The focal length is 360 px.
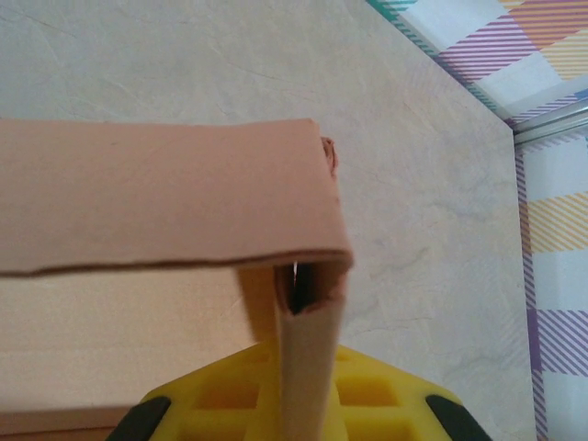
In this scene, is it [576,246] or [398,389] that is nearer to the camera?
[398,389]

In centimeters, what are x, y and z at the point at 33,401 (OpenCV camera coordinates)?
(-11.9, 8.4, 16.7)

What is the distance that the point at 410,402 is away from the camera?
61 millimetres

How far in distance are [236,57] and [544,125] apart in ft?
1.815

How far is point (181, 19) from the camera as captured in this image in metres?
0.240

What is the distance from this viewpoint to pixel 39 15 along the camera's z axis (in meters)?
0.188

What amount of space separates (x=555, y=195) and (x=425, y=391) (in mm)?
644

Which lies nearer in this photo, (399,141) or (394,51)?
(399,141)

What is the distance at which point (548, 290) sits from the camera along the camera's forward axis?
54.1cm

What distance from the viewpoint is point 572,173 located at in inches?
21.84

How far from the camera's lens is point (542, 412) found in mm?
498

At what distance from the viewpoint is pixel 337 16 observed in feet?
1.128

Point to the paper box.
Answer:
[156,193]

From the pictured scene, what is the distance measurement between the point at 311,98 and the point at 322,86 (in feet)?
0.066

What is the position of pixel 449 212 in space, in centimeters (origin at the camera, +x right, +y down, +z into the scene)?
(18.2, -1.0, 41.0)

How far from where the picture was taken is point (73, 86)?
0.193m

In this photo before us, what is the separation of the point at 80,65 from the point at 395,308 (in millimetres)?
295

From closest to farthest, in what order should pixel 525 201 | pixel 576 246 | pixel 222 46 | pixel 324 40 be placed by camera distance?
pixel 222 46
pixel 324 40
pixel 576 246
pixel 525 201
